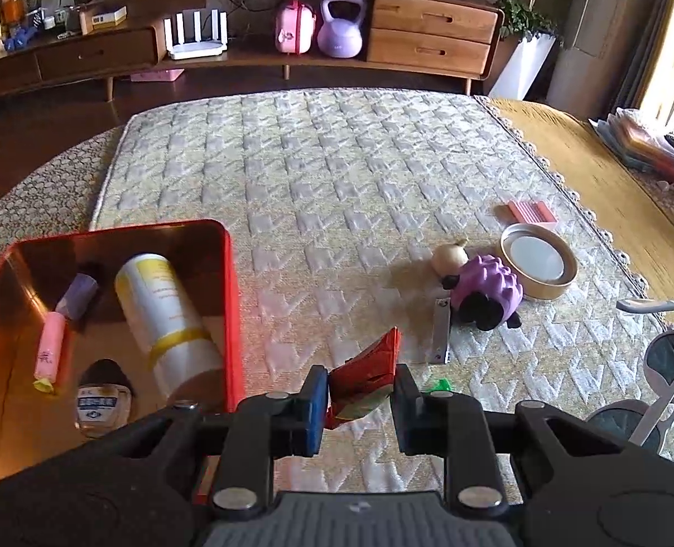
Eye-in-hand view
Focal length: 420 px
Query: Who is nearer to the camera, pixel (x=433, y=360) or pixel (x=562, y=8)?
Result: pixel (x=433, y=360)
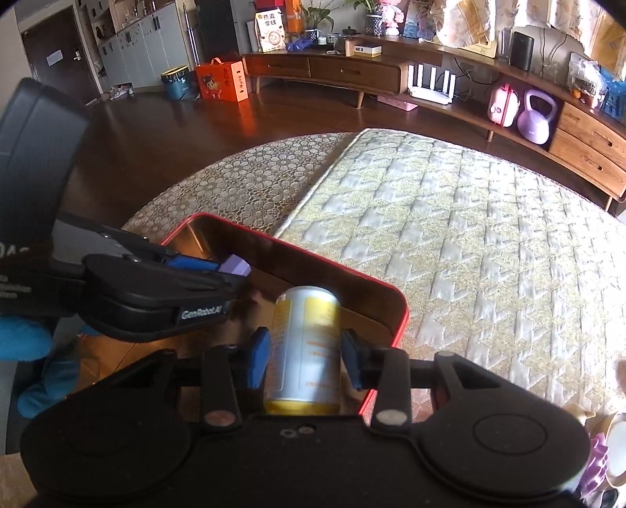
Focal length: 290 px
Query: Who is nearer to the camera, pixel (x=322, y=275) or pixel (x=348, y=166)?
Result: pixel (x=322, y=275)
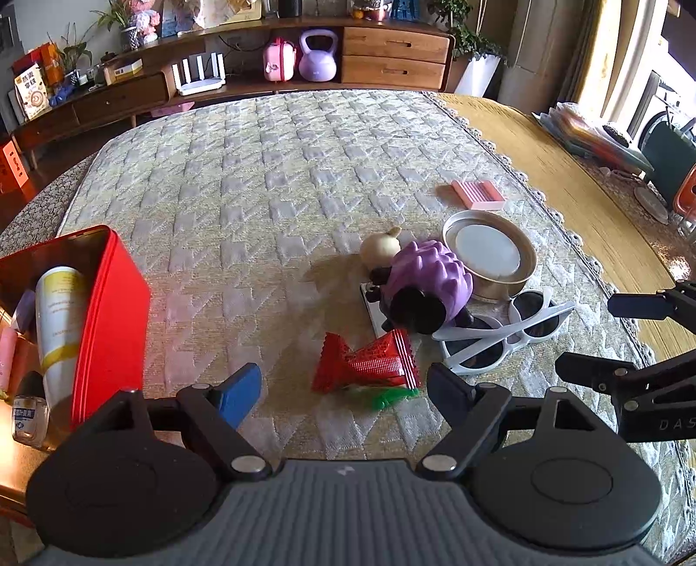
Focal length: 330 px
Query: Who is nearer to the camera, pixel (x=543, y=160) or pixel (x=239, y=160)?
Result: pixel (x=239, y=160)
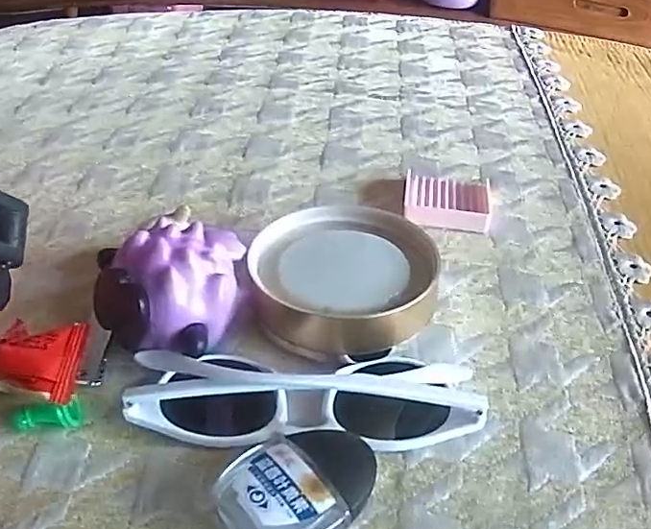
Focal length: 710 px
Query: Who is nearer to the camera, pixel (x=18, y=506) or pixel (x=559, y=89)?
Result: pixel (x=18, y=506)
